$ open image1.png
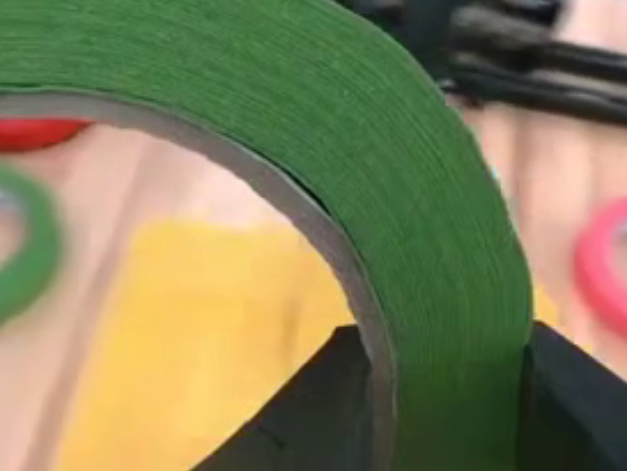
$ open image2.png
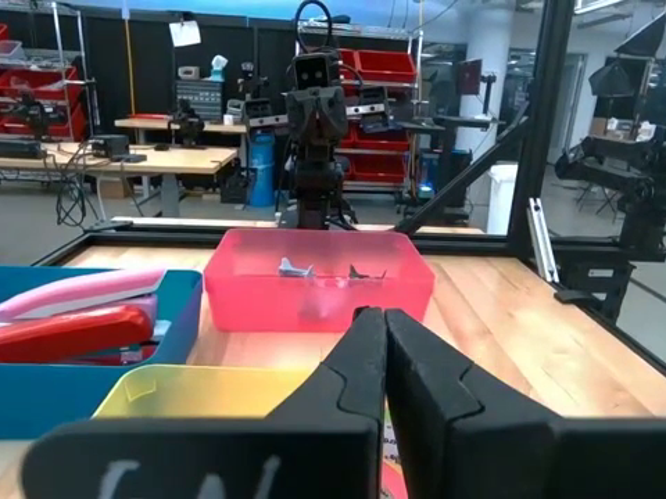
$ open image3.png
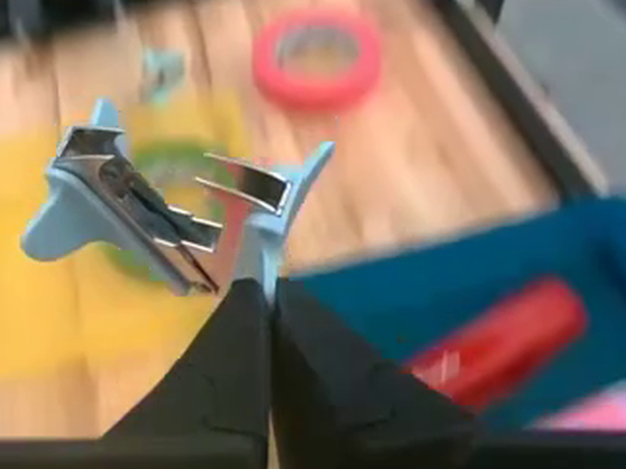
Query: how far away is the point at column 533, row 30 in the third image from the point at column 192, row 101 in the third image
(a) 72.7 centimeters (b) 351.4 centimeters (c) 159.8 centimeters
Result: (c)
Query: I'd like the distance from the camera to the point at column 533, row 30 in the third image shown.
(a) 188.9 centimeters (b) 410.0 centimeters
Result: (a)
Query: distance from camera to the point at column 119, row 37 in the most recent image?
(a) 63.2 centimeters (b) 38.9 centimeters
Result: (a)
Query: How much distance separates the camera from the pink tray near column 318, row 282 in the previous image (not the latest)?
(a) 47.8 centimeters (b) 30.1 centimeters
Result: (a)
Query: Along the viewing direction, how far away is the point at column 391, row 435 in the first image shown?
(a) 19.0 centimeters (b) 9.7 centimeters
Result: (b)
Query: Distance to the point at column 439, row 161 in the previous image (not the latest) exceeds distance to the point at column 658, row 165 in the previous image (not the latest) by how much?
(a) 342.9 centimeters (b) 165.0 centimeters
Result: (a)
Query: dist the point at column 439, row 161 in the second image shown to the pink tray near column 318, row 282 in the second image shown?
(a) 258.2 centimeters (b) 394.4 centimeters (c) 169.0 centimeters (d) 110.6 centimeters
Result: (b)
